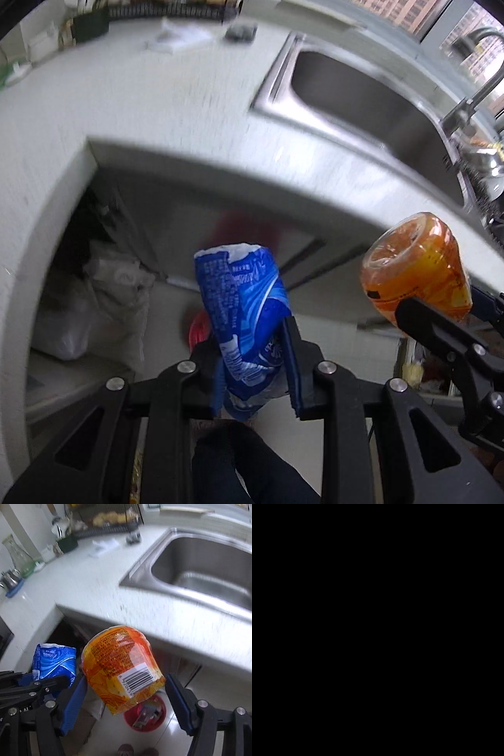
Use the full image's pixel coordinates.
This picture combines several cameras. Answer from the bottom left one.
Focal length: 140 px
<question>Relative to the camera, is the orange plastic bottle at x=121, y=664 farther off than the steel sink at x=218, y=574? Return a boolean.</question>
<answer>False</answer>
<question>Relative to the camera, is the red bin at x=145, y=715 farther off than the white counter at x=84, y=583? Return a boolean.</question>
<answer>True</answer>
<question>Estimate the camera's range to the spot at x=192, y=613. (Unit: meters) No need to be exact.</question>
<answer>0.21 meters</answer>
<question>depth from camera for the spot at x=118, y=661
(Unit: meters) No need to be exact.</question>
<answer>0.10 meters</answer>
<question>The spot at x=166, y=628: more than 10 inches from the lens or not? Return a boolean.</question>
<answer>False</answer>
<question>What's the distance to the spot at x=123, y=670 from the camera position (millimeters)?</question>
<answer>96 millimeters</answer>
